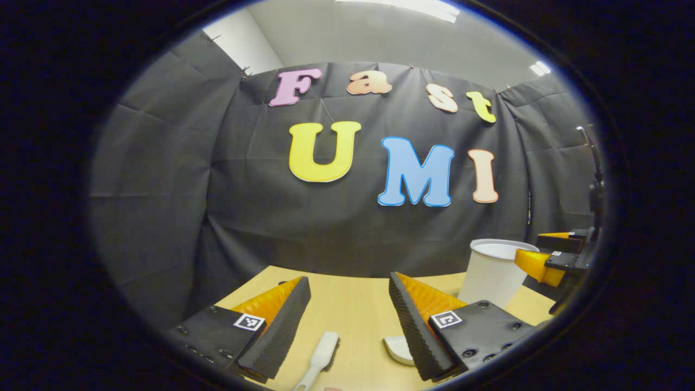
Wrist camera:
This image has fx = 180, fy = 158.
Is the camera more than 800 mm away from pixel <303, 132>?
no
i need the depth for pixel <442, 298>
approx. 72 mm
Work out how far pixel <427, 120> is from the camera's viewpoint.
approx. 477 mm
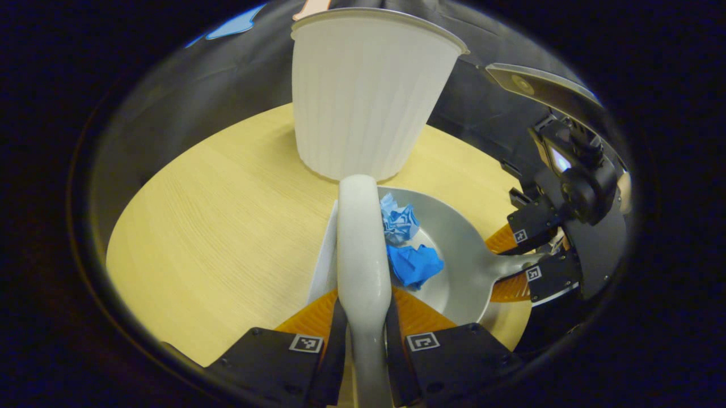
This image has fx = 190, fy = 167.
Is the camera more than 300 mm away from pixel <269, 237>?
no
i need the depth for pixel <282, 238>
approx. 199 mm
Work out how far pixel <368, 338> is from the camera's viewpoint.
approx. 88 mm
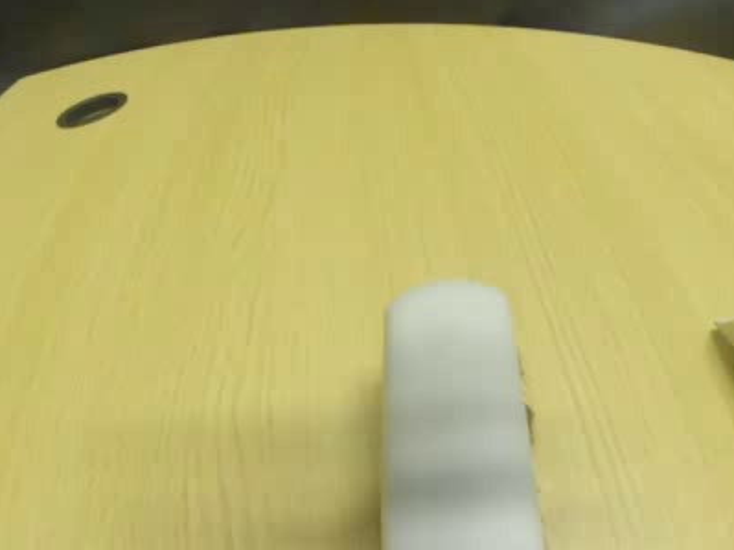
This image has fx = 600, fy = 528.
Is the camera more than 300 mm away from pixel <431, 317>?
no
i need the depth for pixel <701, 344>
approx. 237 mm
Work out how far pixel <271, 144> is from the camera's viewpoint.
approx. 371 mm
